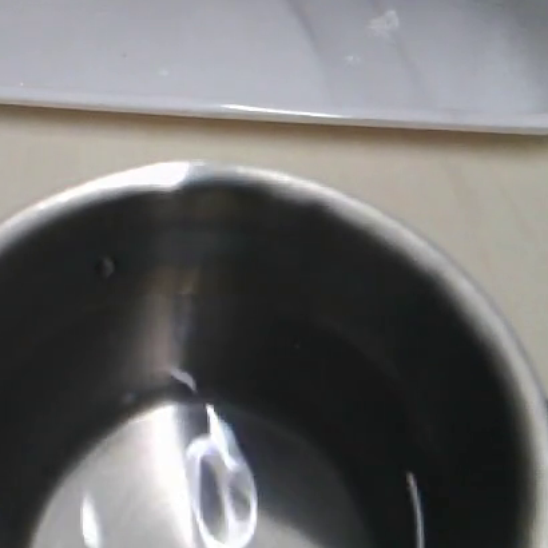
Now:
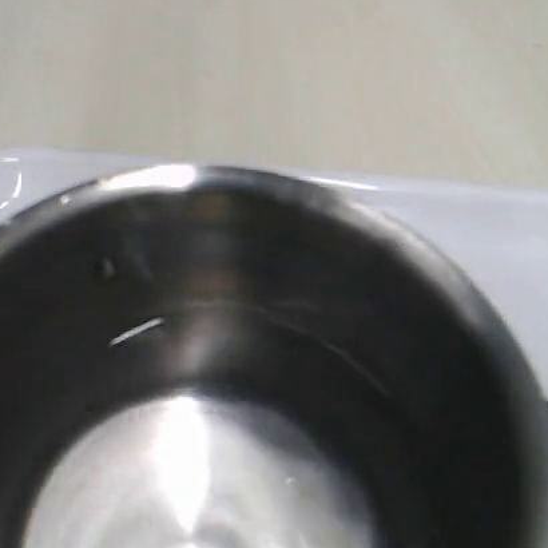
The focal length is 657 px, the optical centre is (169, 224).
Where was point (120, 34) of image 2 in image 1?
out of view
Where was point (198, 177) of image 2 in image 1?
moved
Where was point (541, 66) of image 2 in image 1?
out of view
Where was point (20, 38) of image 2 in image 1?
out of view
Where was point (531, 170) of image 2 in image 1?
out of view
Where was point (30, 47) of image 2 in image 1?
out of view
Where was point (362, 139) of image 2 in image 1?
out of view
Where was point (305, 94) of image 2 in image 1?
out of view
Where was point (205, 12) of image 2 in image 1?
out of view
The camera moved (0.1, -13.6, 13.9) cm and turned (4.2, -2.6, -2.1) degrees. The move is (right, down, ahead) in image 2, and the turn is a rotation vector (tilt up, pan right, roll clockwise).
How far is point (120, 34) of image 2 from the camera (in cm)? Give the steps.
In image 1: out of view, so can't triangulate
Depth by eye ≈ 32.2 cm
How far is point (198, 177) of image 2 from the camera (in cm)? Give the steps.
In image 1: it moved, so can't triangulate
Depth by eye ≈ 9.1 cm
